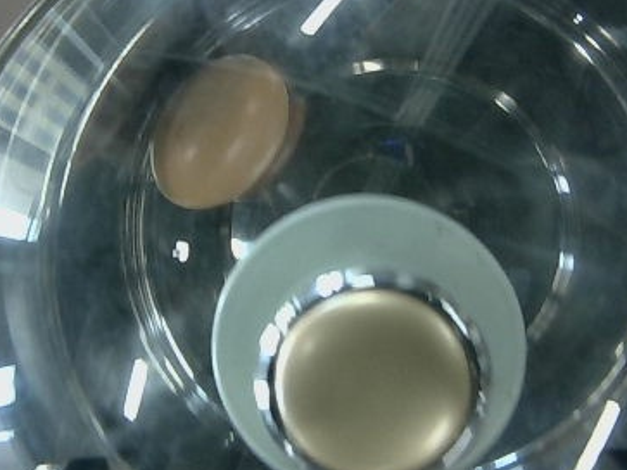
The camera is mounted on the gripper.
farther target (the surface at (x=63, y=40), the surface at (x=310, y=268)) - The surface at (x=63, y=40).
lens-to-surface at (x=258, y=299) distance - 16 cm.
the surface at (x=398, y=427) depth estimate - 15 cm.
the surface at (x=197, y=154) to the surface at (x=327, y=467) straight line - 12 cm.
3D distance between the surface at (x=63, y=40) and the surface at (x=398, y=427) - 13 cm.
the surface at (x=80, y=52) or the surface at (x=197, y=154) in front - The surface at (x=80, y=52).
